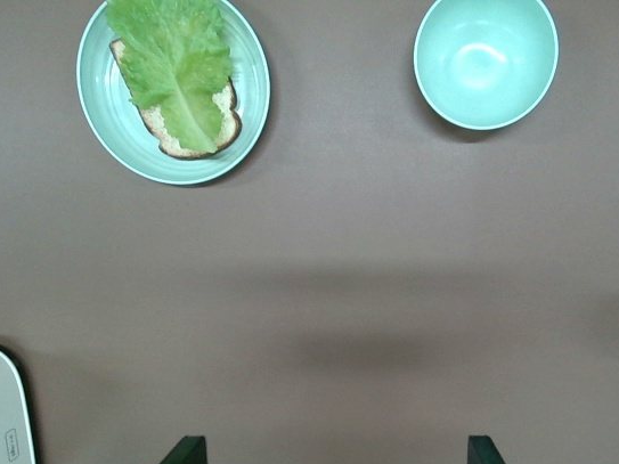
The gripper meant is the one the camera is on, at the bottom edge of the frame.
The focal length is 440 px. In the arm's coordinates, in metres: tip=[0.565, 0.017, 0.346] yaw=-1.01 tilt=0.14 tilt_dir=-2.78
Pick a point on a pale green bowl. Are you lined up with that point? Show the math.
Pale green bowl: pixel (485, 60)
Where the gripper would land: (365, 263)
Error right in the picture ≈ 0.127 m
Error up in the picture ≈ 0.210 m
Picture right, in the arm's axes = (cos(yaw), sin(yaw)) = (cos(-1.01), sin(-1.01)) = (0.532, -0.847)
Picture up, in the arm's axes = (-sin(yaw), cos(yaw)) = (0.847, 0.532)
Move = error right * picture right + error up * picture up = 0.127 * (0.532, -0.847) + 0.210 * (0.847, 0.532) = (0.245, 0.004) m
Goal = tip + move = (0.565, 0.017) + (0.245, 0.004) = (0.810, 0.021) m
Length of the move = sqrt(0.245^2 + 0.004^2) = 0.245 m
Lined up (within 0.02 m)? 0.245 >= 0.02, so no
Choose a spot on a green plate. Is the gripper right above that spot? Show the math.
Green plate: pixel (246, 57)
Where the gripper would land: (365, 263)
Error right in the picture ≈ -0.120 m
Error up in the picture ≈ 0.221 m
Picture right, in the arm's axes = (cos(yaw), sin(yaw)) = (cos(-1.01), sin(-1.01)) = (0.532, -0.847)
Picture up, in the arm's axes = (-sin(yaw), cos(yaw)) = (0.847, 0.532)
Move = error right * picture right + error up * picture up = -0.120 * (0.532, -0.847) + 0.221 * (0.847, 0.532) = (0.123, 0.219) m
Goal = tip + move = (0.565, 0.017) + (0.123, 0.219) = (0.688, 0.236) m
Length of the move = sqrt(0.123^2 + 0.219^2) = 0.251 m
Lined up (within 0.02 m)? 0.251 >= 0.02, so no
